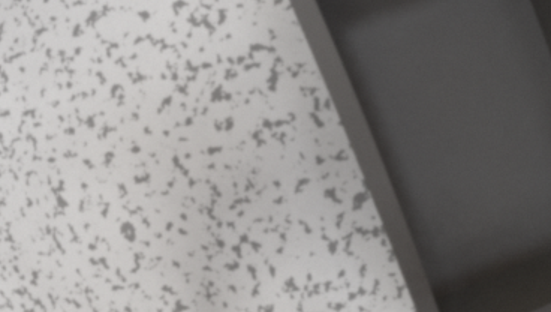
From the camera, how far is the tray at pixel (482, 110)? 12.6 cm.
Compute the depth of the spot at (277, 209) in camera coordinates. 13.8 cm.
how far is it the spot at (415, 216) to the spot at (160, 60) 8.6 cm.
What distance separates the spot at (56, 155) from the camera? 14.4 cm.
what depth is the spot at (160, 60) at 13.7 cm.
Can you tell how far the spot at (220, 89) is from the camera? 13.6 cm.
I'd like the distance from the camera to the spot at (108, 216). 14.4 cm.
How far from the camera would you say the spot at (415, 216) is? 13.1 cm.
